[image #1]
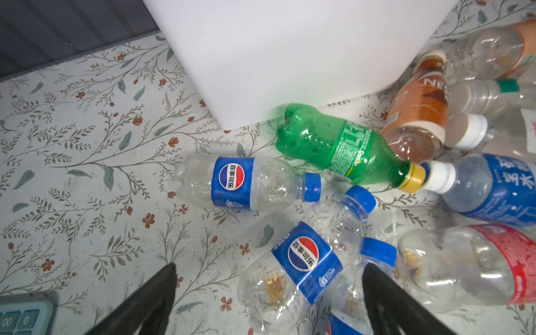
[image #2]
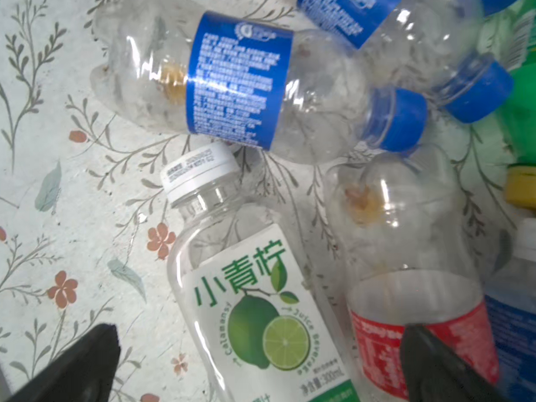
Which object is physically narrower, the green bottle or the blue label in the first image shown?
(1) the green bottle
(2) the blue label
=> (2) the blue label
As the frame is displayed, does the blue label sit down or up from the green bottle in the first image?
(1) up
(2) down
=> (2) down
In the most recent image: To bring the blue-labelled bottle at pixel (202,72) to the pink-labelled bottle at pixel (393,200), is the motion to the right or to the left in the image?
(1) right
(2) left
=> (1) right
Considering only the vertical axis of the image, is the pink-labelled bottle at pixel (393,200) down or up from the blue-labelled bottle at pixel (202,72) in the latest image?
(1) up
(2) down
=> (2) down
